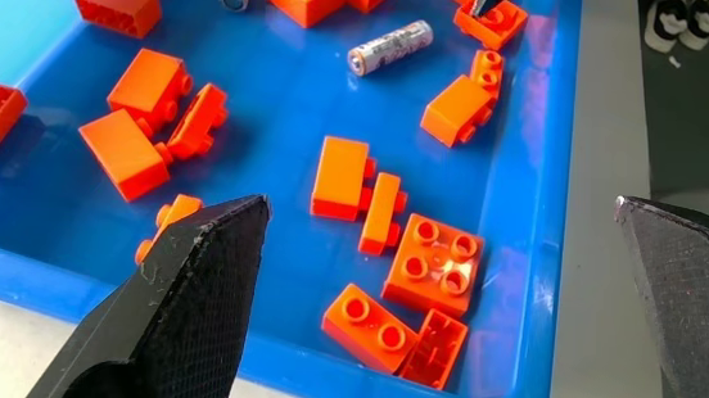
**Would the short orange block @ x=367, y=331 need a longer hook than the battery @ x=411, y=37 to pull it in to the camera?
Options: no | yes**
no

**Would `dist(the battery @ x=411, y=37) > dist(the short orange block @ x=367, y=331)` evaluate to true, with dist measured from the camera?
Options: no | yes**
yes

